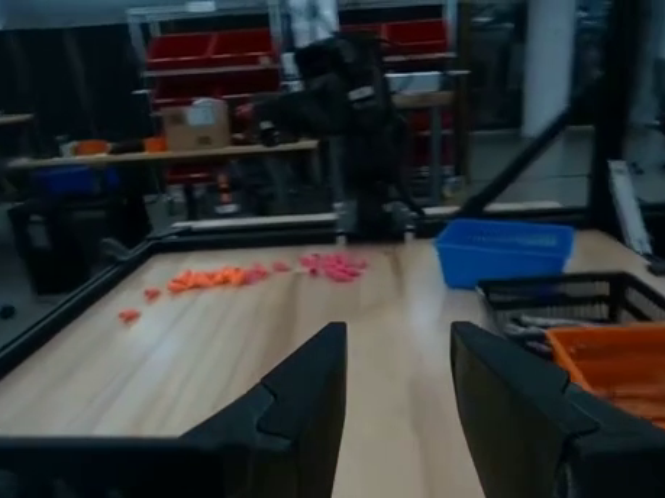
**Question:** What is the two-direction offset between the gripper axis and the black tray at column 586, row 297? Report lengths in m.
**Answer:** right: 0.21 meters, down: 0.13 meters

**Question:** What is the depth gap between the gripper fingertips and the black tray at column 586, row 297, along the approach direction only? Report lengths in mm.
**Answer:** about 327 millimeters

